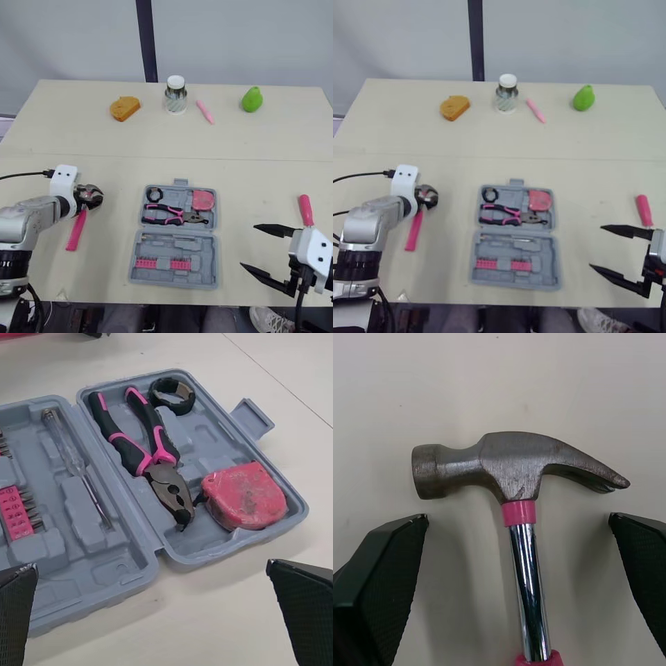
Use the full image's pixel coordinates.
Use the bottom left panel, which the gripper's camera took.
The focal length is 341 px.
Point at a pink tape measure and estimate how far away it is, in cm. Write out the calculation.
Position in the image: (240, 497)
Opposite edges: (207, 508), (280, 489)
Size in the image = √((280 − 207)² + (508 − 489)²) = 75 px
Real size ≈ 5.9 cm
Distance from the camera = focal length × real size / size in the image = 341 × 5.9 / 75 = 26.8 cm
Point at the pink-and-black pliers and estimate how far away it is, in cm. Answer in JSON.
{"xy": [144, 454], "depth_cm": 27.3}
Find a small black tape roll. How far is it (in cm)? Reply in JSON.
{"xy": [174, 393], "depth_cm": 34.0}
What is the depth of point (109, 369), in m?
0.375
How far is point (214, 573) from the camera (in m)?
0.248
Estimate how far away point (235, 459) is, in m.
0.288
